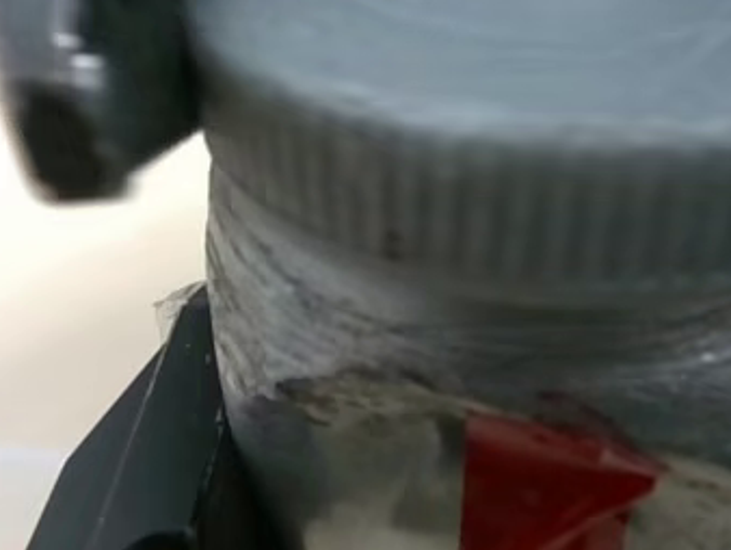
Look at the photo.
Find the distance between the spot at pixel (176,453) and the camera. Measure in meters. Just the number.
0.064
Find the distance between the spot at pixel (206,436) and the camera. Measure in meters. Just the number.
0.065
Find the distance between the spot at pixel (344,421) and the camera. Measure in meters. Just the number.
0.057
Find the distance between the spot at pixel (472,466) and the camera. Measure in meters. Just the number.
0.055
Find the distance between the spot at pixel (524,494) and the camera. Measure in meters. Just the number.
0.055
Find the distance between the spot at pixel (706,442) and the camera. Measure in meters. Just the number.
0.053
